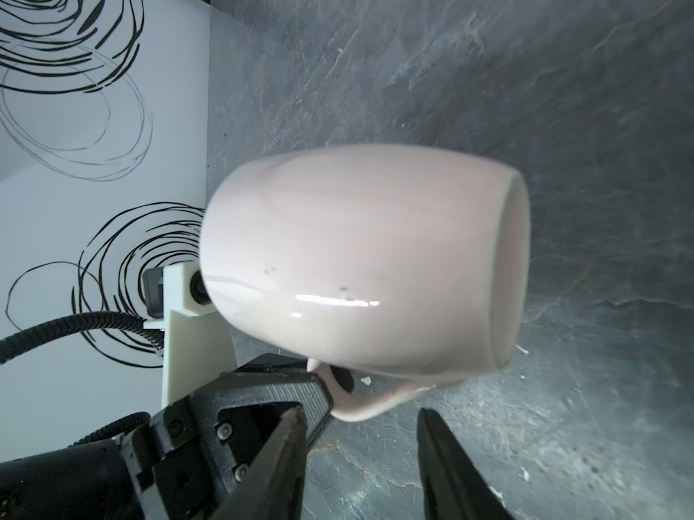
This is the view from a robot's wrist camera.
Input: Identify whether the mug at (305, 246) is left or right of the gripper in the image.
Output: left
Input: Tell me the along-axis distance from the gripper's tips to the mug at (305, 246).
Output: 0.6 inches
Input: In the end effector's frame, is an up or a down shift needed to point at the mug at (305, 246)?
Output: up
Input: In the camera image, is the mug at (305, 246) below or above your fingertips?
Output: above
